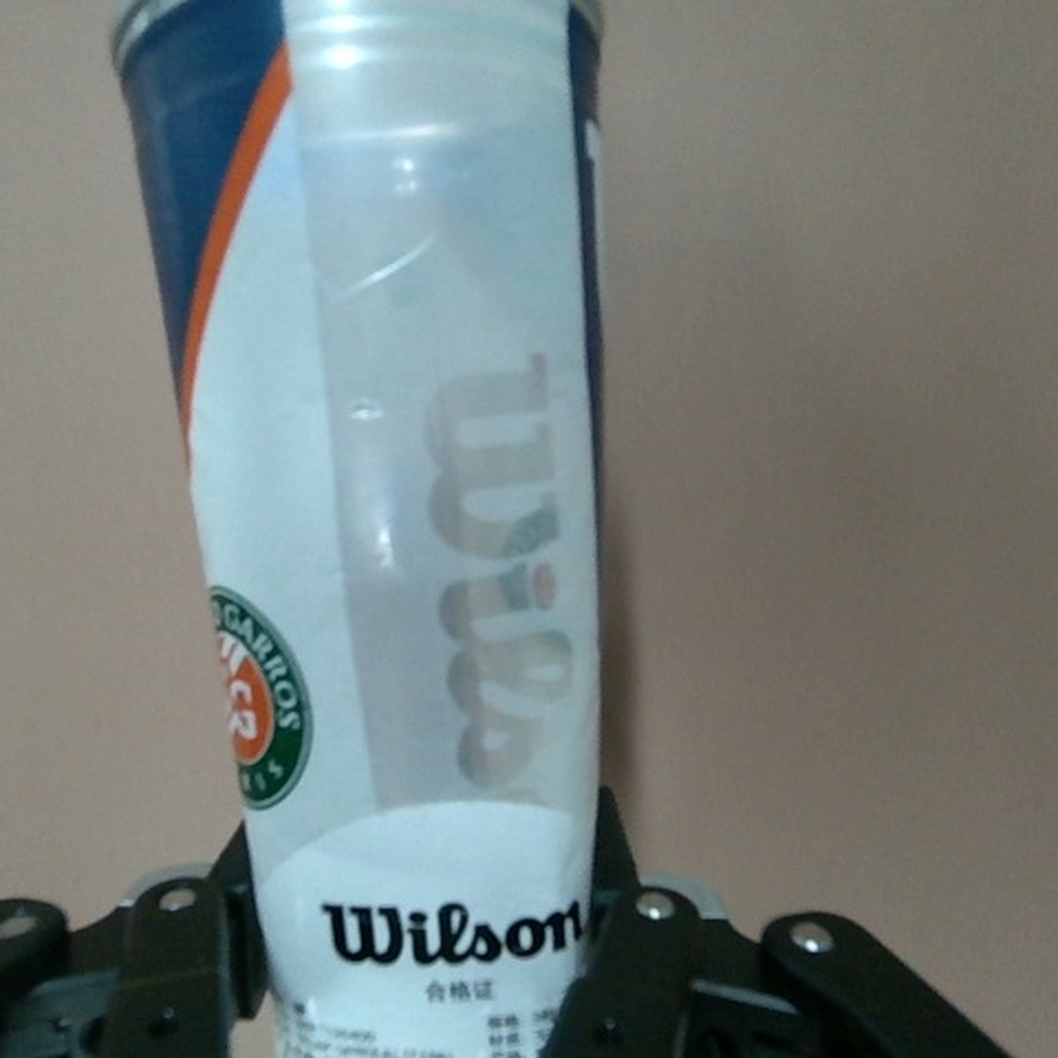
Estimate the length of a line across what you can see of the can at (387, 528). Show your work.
Actual size: about 5.1 cm
Edges: (200, 529), (597, 527)
Size in the image = sqrt((597 - 200)^2 + (529 - 527)^2) = 397 px
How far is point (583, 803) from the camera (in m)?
0.116
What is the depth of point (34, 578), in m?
0.275
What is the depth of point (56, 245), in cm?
28.7
